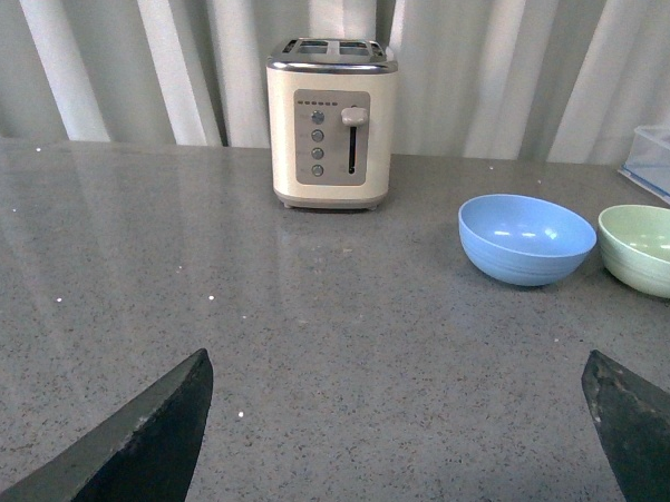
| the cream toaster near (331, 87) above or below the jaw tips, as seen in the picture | above |
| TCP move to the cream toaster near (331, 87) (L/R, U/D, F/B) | left 3.0 centimetres, up 0.3 centimetres, forward 44.3 centimetres |
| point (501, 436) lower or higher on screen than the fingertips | lower |
